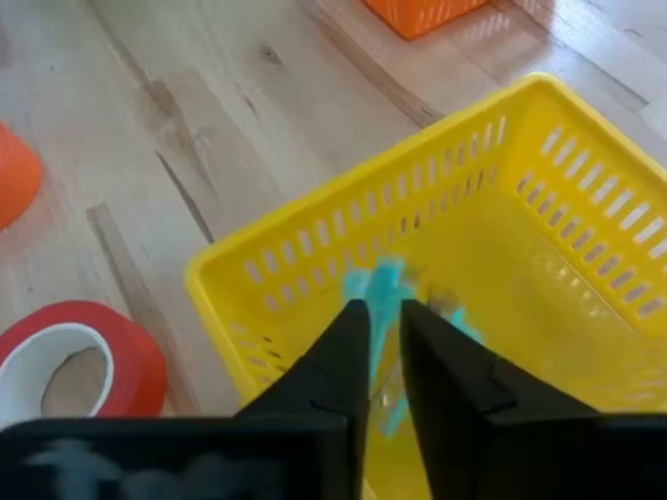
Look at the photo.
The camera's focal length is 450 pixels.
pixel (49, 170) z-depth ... 238 mm
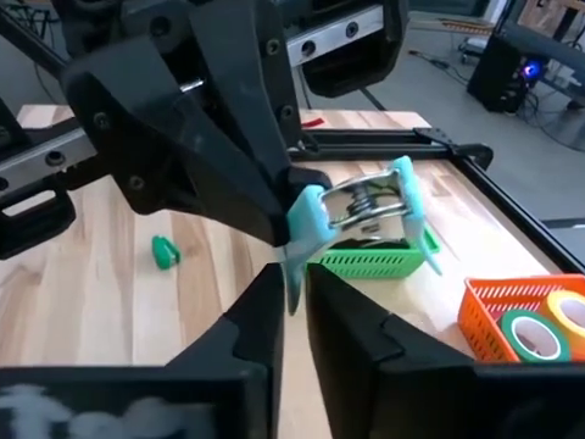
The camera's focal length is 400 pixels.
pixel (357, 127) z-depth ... 761 mm
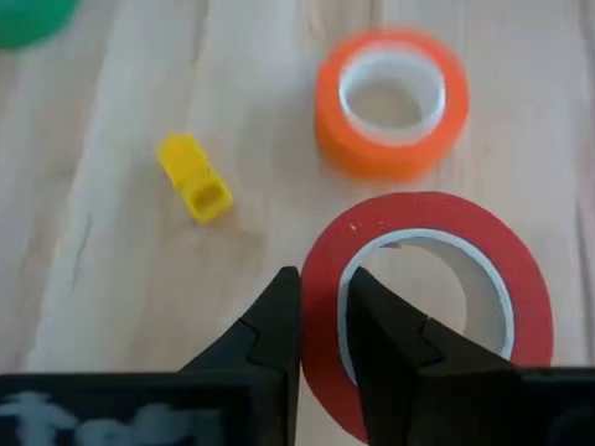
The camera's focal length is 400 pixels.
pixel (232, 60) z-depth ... 194 mm
